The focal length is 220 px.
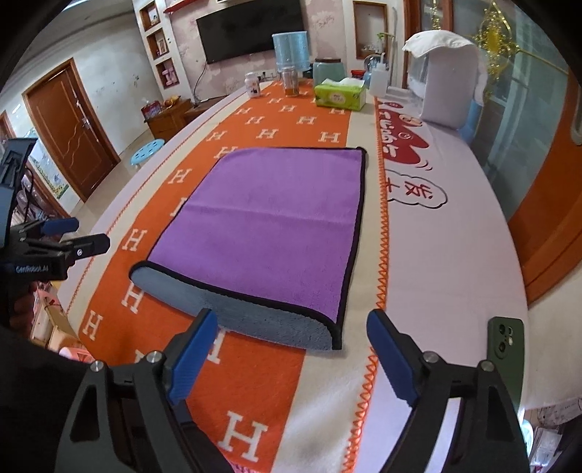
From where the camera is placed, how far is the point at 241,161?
1.327ft

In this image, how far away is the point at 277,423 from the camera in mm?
167

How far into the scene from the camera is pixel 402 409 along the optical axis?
15.8cm

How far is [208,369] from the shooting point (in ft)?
0.670

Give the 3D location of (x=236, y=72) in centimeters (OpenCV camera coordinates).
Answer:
(-60.5, -192.8, 178.0)

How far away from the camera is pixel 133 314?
9.77 inches

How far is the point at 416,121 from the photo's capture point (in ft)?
1.575

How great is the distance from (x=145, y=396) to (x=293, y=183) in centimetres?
33.8

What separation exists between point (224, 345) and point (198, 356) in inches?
5.85

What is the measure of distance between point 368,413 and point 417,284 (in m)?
0.155

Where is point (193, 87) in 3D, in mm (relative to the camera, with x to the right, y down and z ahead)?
(-1194, -1976, 1965)

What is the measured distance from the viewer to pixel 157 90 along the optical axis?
2.279 metres

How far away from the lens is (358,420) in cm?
16.0

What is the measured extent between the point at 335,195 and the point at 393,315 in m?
0.190

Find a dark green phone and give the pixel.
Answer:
(505, 349)

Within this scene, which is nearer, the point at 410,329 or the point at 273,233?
the point at 410,329

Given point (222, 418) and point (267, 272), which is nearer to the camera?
point (222, 418)

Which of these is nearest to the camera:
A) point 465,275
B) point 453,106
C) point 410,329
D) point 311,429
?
point 311,429
